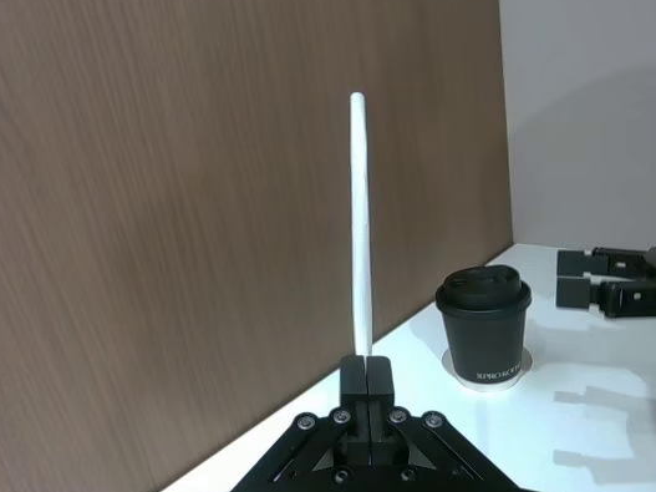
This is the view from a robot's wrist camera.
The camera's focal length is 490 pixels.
Prompt: Along the viewing direction, how far away is the point at x=530, y=0 (inches)? Just the number.
Response: 27.7

Prompt: Work out how far the point at x=397, y=91 is from the camera's viewpoint. I need it in inches. Just the number.
Response: 23.0

Prompt: How far into the scene is the point at x=326, y=454, counting from the camera (inches)? Just the number.
Response: 5.5

